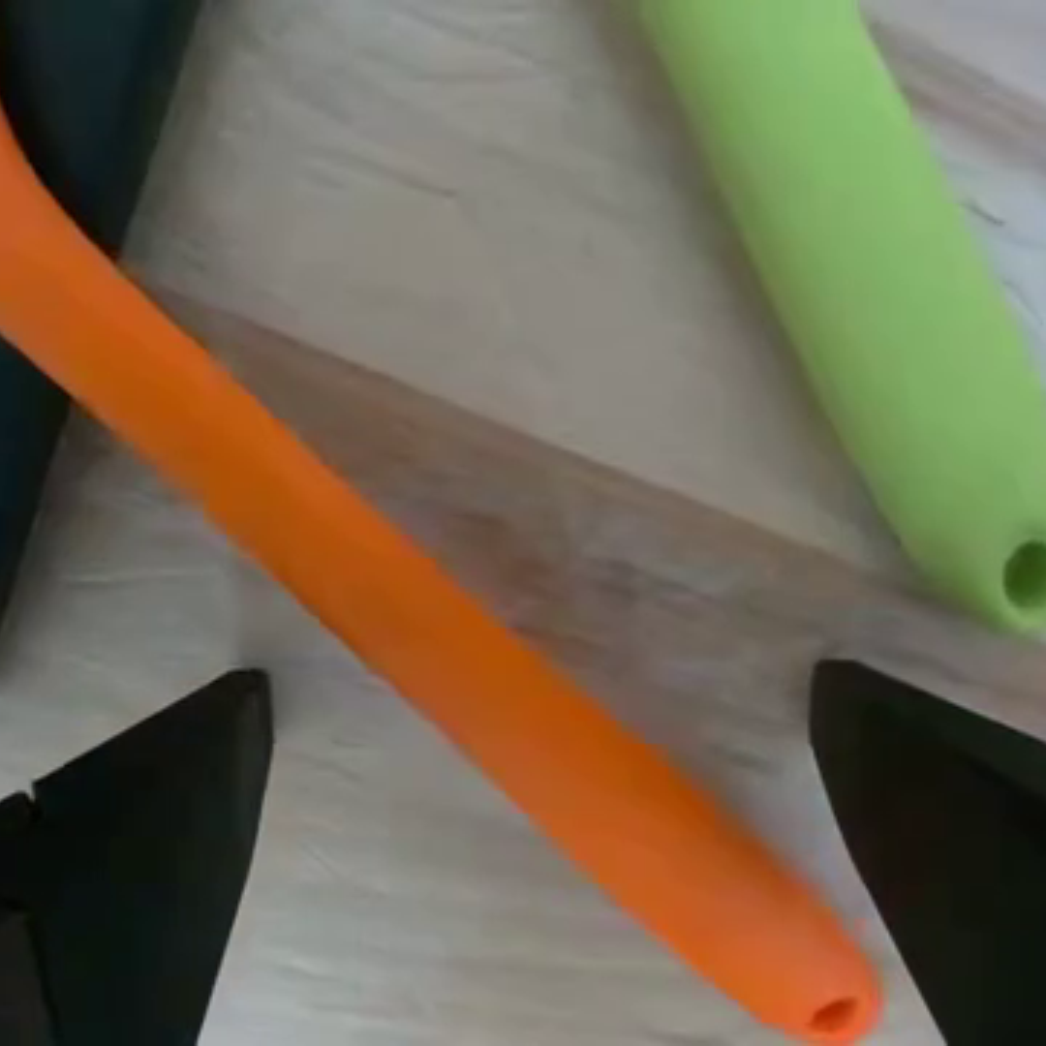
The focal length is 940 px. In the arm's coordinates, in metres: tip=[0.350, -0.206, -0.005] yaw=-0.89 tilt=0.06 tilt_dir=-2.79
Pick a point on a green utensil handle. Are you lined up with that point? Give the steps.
Green utensil handle: at (884, 292)
Spot straight below the gripper: (530, 696)
Error right in the picture: about 0.031 m
Error up in the picture: about 0.047 m
Picture right, in the arm's axes = (cos(yaw), sin(yaw)) = (cos(-0.89), sin(-0.89)) = (0.629, -0.777)
Picture up, in the arm's axes = (-sin(yaw), cos(yaw)) = (0.777, 0.629)
Move = error right * picture right + error up * picture up = 0.031 * (0.629, -0.777) + 0.047 * (0.777, 0.629) = (0.056, 0.005) m
Target = tip + move = (0.350, -0.206) + (0.056, 0.005) = (0.406, -0.201) m
Length of the move = sqrt(0.056^2 + 0.005^2) = 0.056 m
Lined up (within 0.02 m)? 0.056 >= 0.02, so no
